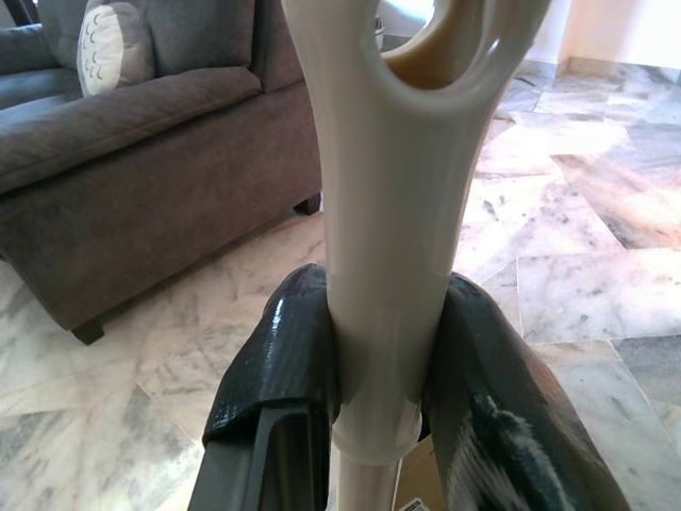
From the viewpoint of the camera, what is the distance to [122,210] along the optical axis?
93.1 centimetres

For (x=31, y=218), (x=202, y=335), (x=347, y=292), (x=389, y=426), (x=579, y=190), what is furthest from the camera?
(x=579, y=190)

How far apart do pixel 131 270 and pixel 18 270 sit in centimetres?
21.5

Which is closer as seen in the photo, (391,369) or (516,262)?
(391,369)

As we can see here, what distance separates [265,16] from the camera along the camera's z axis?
3.283 feet

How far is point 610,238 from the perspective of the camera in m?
1.21

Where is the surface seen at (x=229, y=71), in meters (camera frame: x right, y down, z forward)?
(-0.264, -0.425, 1.001)

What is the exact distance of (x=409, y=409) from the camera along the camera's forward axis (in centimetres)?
9.3

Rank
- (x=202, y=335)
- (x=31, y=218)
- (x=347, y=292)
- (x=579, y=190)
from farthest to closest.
1. (x=579, y=190)
2. (x=202, y=335)
3. (x=31, y=218)
4. (x=347, y=292)

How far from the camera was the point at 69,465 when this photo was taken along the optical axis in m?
0.83

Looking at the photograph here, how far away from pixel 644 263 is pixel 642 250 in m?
0.05

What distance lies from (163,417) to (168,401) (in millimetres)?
36

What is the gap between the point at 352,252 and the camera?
0.221 feet

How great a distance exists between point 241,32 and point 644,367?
1140 mm

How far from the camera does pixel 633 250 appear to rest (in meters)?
1.17

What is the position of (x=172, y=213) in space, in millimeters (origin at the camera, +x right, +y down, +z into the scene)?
(-402, -98, 1020)

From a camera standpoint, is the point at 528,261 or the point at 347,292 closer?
the point at 347,292

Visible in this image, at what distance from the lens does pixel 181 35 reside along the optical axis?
39.37 inches

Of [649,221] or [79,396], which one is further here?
[649,221]

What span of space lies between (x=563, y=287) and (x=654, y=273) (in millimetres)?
245

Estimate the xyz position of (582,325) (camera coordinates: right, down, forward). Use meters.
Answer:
(0.548, 0.161, 0.985)

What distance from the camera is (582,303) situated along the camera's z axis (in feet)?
3.40

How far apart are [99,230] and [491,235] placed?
101.3 cm
